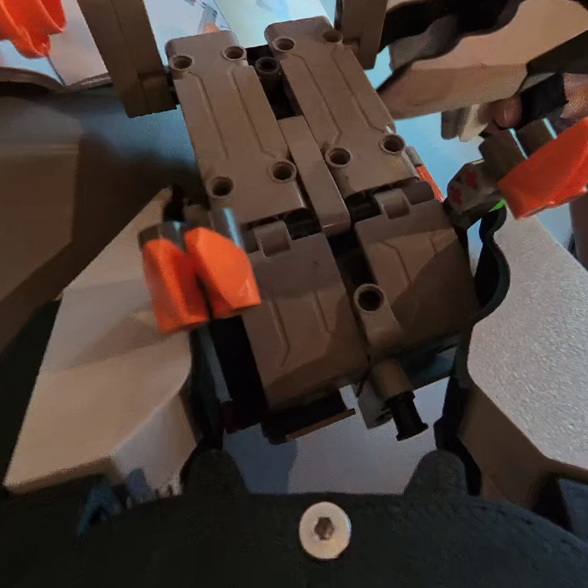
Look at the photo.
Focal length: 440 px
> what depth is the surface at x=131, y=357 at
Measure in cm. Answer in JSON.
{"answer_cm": 8.2}
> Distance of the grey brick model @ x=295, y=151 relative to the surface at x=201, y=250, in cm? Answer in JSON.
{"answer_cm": 5.0}
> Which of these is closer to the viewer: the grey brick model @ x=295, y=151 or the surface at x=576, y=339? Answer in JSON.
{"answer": "surface at x=576, y=339"}
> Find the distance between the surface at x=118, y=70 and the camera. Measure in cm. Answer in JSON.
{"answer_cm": 12.3}
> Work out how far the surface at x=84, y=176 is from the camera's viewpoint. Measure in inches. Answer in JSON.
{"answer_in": 5.7}
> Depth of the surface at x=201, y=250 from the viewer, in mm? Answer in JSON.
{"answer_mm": 77}
